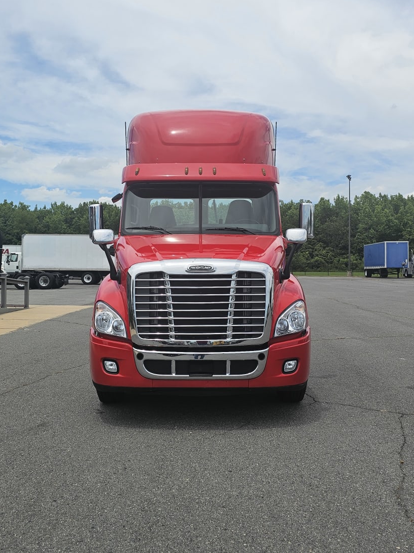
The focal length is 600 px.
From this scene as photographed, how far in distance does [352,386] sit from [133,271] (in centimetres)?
305

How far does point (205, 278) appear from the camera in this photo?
5158mm

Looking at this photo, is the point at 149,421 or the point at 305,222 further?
the point at 305,222

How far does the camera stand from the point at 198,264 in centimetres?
516

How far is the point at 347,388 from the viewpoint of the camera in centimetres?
667

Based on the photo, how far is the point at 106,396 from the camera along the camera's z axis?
578cm

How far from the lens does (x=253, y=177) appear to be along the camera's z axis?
21.4 feet

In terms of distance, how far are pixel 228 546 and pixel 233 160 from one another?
188 inches

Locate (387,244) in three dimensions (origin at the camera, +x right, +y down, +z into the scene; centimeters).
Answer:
(1620, -291, 5339)

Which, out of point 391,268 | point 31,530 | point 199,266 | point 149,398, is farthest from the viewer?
point 391,268

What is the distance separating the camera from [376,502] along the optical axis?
3556 millimetres

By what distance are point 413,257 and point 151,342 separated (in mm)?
51343

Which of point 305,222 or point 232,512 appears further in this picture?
point 305,222

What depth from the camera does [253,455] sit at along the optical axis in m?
4.46

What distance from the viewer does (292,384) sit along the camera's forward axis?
5.30 m

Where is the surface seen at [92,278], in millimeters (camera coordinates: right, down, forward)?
(-6996, 136, 36710)

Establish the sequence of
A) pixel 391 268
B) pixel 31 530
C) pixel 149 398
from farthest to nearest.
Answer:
pixel 391 268
pixel 149 398
pixel 31 530

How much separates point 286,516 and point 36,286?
33481 mm

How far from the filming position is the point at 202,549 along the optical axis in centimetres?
299

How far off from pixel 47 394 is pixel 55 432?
5.01ft

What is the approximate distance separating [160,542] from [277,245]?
3521 mm

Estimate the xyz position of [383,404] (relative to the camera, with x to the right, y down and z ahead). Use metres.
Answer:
(1.75, 1.27, 5.94)
